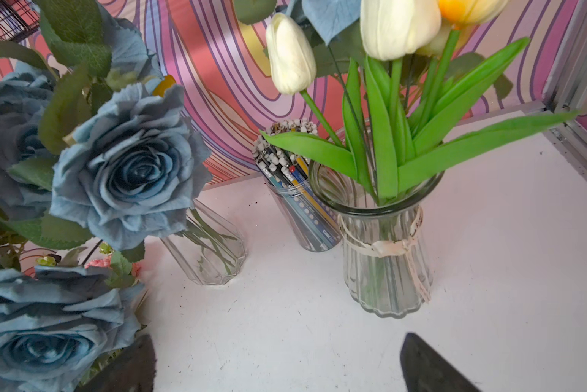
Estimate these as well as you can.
Find the distance between the pencil cup at (302,211) and the camera. (Unit: cm) Format: JSON
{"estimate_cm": 34.9}

Tell me the sideways offset of the pencil cup at (302,211) relative to the end effector. (Unit: cm) Format: JSON Positive means left.
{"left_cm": -2.9}

